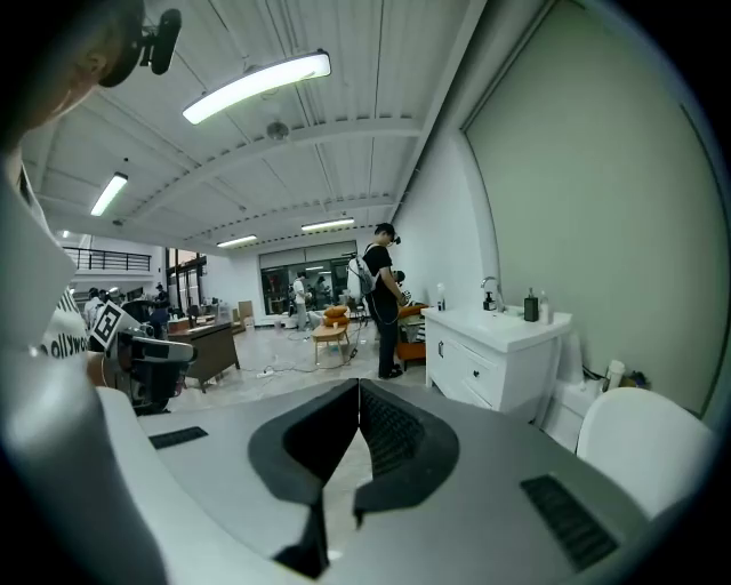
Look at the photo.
- If I drew a straight line from the surface at x=347, y=157 to the cabinet at pixel x=495, y=355, how long would it be in metres? Reply in plain English.
- distance from the surface at x=347, y=157 to the cabinet at pixel x=495, y=355 is roughly 2.74 m
- Looking at this photo, would you say the surface at x=358, y=152 is nearer to the camera than the cabinet at pixel x=495, y=355? Answer yes or no.
- No.
- Looking at this photo, what's the depth of the surface at x=487, y=218 in metres? Reply in plain English.
- The surface at x=487, y=218 has a depth from the camera of 1.26 m.
- Find the depth of the surface at x=435, y=157. I need it in metres. Reply in plain English.
- The distance between the lens and the surface at x=435, y=157 is 1.64 m.
